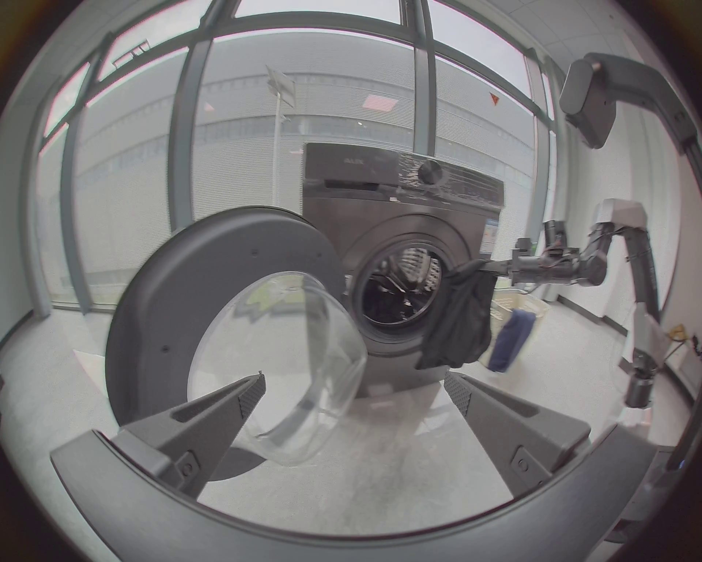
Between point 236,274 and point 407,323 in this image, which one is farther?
point 407,323

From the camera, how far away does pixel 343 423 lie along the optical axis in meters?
0.586

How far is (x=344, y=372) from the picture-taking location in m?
0.348

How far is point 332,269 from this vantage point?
14.16 inches

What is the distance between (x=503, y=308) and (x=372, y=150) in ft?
2.766

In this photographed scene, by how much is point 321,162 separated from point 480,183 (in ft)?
1.401

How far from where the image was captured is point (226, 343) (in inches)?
7.11

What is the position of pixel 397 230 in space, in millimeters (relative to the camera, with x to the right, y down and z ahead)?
(115, -123, 453)

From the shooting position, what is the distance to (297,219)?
0.253m

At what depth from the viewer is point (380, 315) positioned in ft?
2.326

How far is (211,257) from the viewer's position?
150 millimetres

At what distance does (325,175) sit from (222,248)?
0.935 feet

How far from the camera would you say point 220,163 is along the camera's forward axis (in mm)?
893

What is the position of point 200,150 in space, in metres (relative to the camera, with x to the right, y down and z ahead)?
(-0.917, -0.799, 0.826)

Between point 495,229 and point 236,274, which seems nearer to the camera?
point 236,274

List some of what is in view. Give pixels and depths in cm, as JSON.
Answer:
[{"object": "blue cloth", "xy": [511, 337], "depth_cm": 65.9}]

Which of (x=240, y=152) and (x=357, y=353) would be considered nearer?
(x=357, y=353)

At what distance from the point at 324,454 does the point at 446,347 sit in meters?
0.509
